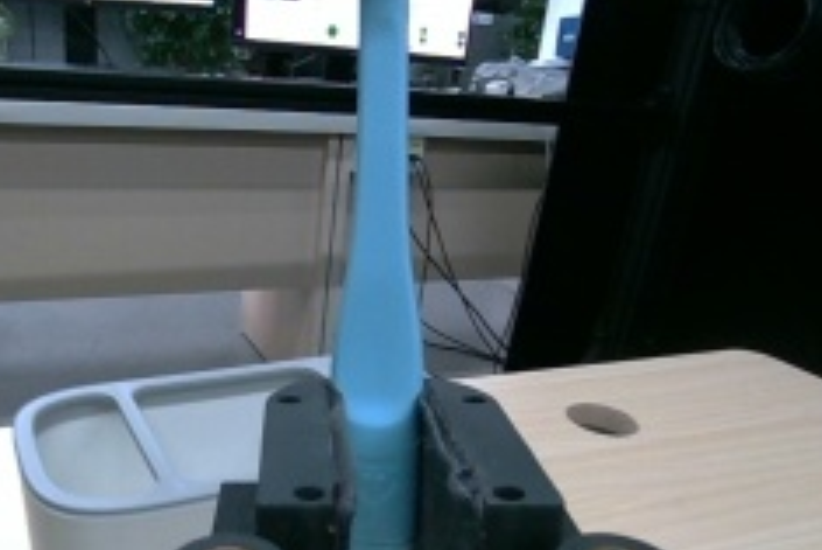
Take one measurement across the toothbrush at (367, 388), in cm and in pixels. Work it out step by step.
Physical size: about 1.0 cm
Endpoints: (340, 388), (417, 389)
Size in the image = sqrt((417 - 340)^2 + (389 - 388)^2) = 77 px
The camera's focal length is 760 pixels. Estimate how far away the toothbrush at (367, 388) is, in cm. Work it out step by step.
Depth = focal length * physical size / size in the image = 760 * 1.0 / 77 = 9.9 cm
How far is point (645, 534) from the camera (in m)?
0.410
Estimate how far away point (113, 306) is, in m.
2.324
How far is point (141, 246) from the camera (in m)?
1.476
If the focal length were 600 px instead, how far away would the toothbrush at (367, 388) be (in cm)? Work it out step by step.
Depth = focal length * physical size / size in the image = 600 * 1.0 / 77 = 7.8 cm
